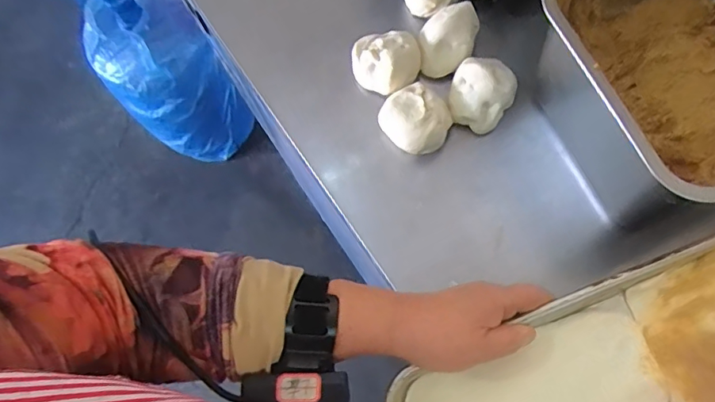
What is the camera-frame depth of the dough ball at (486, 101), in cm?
56.8
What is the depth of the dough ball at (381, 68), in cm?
57.9
